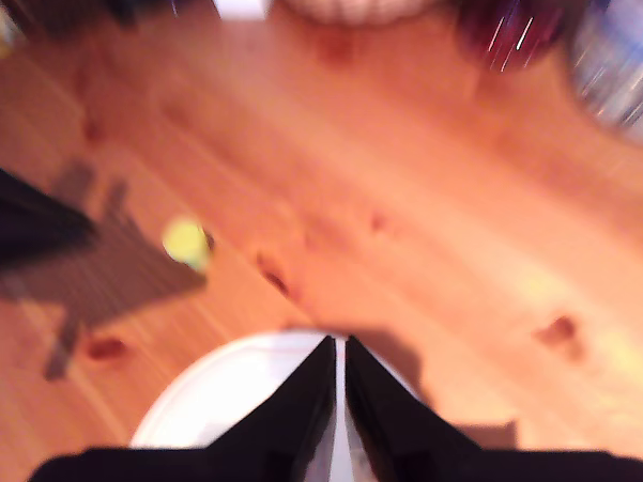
[request] ok so the surface at (281, 337) and the surface at (134, 250), which one is further away from the camera in this shot
[reply] the surface at (134, 250)
[request] Camera distance of the surface at (326, 356)?
[reply] approximately 11.6 cm
[request] Estimate the distance from the camera to the surface at (231, 146).
[reply] approximately 43.9 cm
[request] Give me the range from the camera to the surface at (473, 438).
[reply] approximately 30.1 cm
